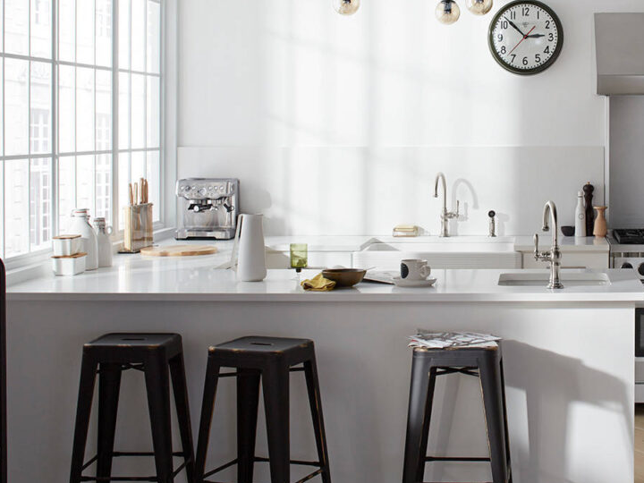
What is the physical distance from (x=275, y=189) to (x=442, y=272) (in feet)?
6.81

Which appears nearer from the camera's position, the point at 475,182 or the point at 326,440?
the point at 326,440

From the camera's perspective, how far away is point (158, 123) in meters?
6.09

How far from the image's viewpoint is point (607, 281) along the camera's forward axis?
12.9 ft

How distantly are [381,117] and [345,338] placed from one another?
249 cm

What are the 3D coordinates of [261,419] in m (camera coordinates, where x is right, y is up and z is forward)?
(-0.23, -0.67, 3.88)

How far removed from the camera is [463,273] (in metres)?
4.21

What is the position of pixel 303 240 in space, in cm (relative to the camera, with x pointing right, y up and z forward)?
(-10, 1, 581)

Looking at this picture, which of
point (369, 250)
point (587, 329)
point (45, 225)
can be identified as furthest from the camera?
point (369, 250)

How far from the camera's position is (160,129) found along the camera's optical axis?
611 cm

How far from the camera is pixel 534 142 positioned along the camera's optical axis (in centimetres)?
589

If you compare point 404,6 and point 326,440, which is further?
point 404,6

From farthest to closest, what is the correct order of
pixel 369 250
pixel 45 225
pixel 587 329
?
pixel 369 250 > pixel 45 225 > pixel 587 329

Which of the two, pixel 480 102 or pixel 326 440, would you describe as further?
pixel 480 102

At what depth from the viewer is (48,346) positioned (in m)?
3.92

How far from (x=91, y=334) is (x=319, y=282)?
2.88 feet

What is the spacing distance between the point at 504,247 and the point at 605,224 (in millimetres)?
590

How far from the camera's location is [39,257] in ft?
14.5

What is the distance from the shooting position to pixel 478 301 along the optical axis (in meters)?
3.70

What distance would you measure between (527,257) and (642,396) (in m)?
0.95

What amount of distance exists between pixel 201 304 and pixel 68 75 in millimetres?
1563

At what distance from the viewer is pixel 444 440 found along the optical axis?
3.74 m

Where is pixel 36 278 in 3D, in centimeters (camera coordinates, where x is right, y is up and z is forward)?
(-117, -15, 430)
